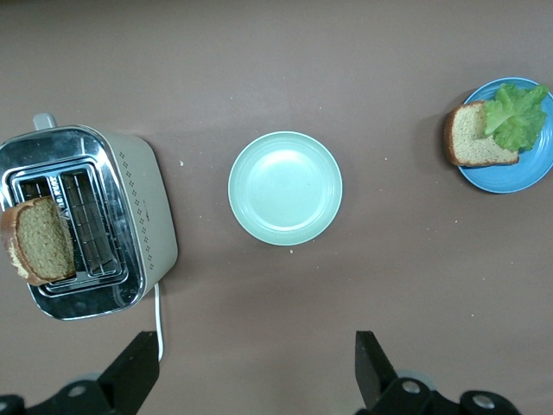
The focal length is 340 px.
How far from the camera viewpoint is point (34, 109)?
0.575 m

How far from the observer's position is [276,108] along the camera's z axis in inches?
23.07

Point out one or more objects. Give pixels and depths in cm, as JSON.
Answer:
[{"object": "green lettuce leaf", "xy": [518, 115], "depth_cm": 55.8}, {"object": "pale green plate", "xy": [285, 187], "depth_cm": 59.9}, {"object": "toaster", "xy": [142, 207], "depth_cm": 46.8}, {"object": "blue plate", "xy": [526, 173], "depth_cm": 60.1}]

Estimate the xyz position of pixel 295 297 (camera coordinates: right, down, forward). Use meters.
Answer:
(0.030, 0.164, 0.636)

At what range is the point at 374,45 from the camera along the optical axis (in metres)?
0.576

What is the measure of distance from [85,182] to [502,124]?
65.0 cm

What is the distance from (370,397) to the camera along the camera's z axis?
123mm

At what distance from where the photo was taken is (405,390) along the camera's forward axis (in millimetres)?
102

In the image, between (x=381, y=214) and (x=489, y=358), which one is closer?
(x=381, y=214)

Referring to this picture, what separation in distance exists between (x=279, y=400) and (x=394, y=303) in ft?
0.988

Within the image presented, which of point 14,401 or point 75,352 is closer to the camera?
point 14,401

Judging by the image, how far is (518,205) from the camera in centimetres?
62.3

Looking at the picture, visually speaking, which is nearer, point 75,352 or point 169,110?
point 169,110

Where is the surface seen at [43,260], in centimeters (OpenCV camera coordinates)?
(-29.0, 6.1, 40.8)

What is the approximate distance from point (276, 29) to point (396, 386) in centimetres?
59.0

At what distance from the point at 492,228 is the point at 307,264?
0.356 metres

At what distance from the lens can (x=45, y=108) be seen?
57.5 cm

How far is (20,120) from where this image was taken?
57.7cm
